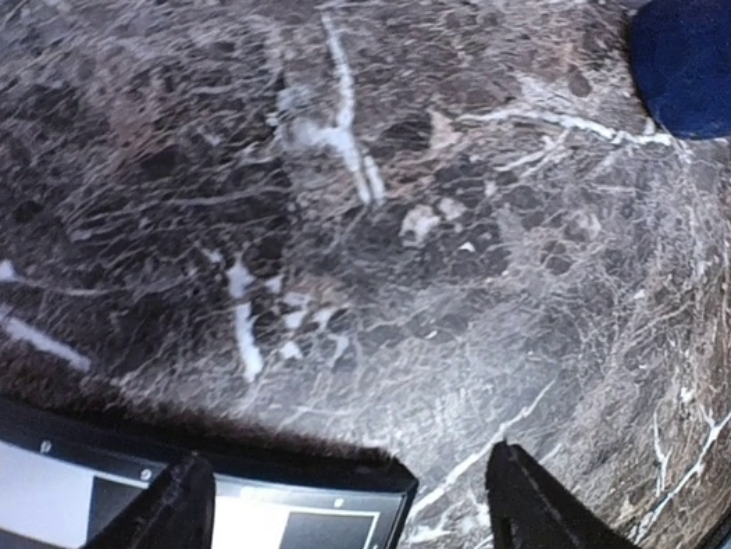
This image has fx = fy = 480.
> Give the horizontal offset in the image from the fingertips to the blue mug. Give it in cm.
My estimate is 16.5 centimeters to the right.
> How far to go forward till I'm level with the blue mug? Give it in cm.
Something like 11.8 centimeters.
